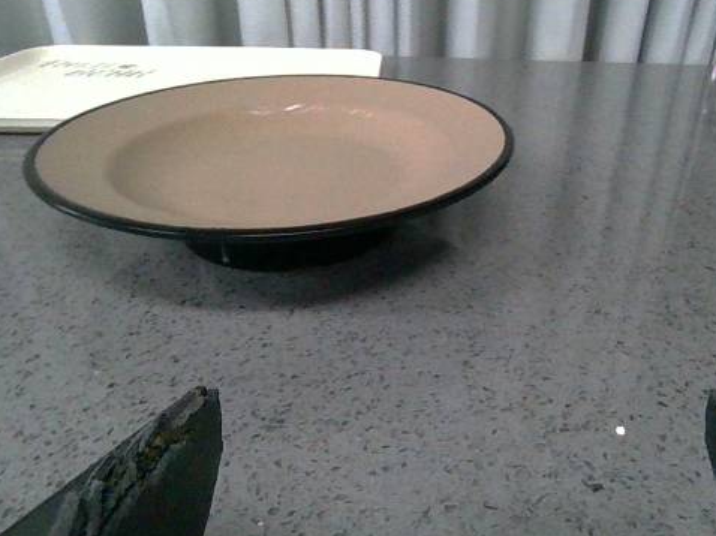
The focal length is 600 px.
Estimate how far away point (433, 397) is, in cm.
19.6
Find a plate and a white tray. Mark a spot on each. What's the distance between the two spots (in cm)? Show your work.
Plate: at (283, 159), depth ≈ 34.3 cm
White tray: at (27, 92), depth ≈ 53.4 cm
Offset in the image plane ≈ 28.7 cm
Depth offset = 53.4 - 34.3 = 19.1 cm
Total distance = sqrt(offset in the image plane^2 + depth offset^2) = sqrt(28.7^2 + 19.1^2) = 34.5 cm
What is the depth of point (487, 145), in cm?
28.9
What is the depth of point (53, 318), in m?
0.234
